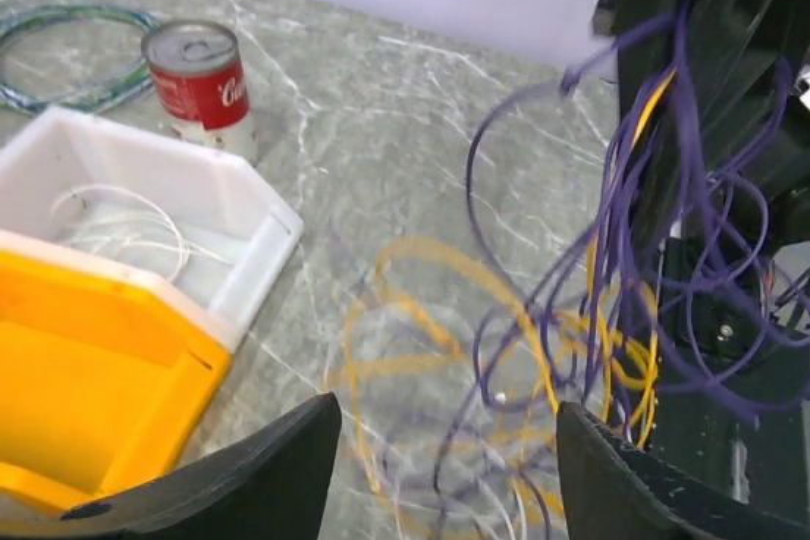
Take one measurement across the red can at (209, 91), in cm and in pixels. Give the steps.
Physical size: about 6.1 cm
Endpoints: (161, 102), (243, 85)
Size in pixels = sqrt((243 - 161)^2 + (102 - 85)^2) = 84 px
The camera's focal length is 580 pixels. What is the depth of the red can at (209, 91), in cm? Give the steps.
Depth = focal length * physical size / size in pixels = 580 * 6.1 / 84 = 42.1 cm
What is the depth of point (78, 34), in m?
0.562
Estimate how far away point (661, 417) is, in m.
0.417
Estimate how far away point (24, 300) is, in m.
0.356
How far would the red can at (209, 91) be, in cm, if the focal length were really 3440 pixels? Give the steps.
Depth = focal length * physical size / size in pixels = 3440 * 6.1 / 84 = 249.8 cm
